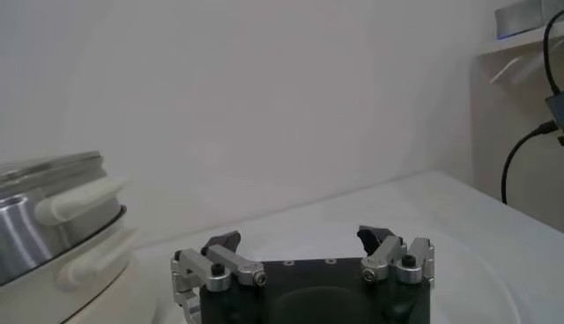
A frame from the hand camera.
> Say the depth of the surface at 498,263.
30.0 centimetres
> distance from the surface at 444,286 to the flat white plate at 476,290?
2.7 centimetres
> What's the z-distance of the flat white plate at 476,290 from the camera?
26.6 centimetres
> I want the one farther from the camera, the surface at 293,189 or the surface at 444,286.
the surface at 293,189
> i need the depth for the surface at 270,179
62.4 centimetres
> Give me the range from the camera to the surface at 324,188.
62.7 centimetres
